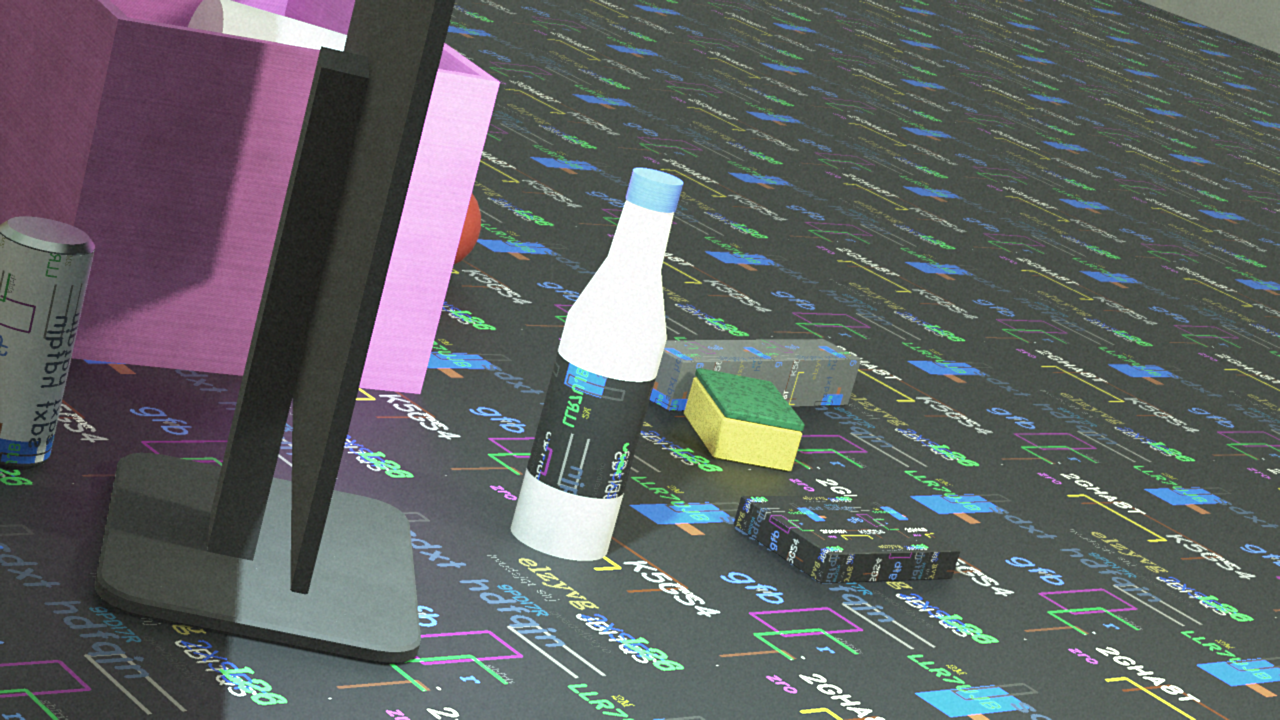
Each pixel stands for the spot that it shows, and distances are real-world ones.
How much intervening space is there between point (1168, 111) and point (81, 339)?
104.72 inches

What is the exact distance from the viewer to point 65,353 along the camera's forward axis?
154.2 cm

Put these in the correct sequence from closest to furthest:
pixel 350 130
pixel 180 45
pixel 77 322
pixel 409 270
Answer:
pixel 350 130
pixel 77 322
pixel 180 45
pixel 409 270

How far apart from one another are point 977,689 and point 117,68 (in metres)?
0.64

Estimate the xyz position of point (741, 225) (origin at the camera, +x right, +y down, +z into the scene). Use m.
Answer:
(0.096, -0.127, 2.633)

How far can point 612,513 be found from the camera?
1655 mm

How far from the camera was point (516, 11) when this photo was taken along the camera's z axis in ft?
11.33

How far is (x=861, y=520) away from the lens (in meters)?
1.80

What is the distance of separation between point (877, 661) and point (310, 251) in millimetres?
426

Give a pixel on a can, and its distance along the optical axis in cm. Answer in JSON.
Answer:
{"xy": [37, 330], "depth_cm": 152.3}

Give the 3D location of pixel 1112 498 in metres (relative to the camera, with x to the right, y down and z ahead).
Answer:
(0.353, 0.103, 2.079)

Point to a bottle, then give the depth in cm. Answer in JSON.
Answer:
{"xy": [601, 385], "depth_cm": 161.8}

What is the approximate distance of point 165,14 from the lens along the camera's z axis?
6.871ft

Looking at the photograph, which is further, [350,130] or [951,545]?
[951,545]

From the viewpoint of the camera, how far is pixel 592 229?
245.9 cm

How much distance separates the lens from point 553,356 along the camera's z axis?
204.7 cm

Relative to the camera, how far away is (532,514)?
1649 millimetres

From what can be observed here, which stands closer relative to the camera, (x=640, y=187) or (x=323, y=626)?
(x=323, y=626)

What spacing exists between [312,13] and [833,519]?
59.9 centimetres
